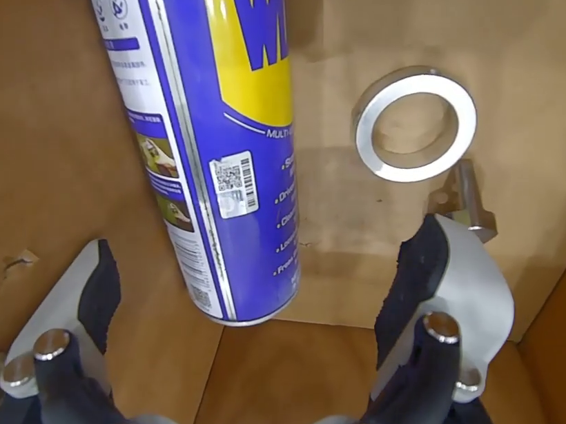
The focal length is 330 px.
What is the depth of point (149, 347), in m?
0.16
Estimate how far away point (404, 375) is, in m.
0.07
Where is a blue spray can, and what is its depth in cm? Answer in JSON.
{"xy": [194, 114], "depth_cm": 10.5}
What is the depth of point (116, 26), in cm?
9.6
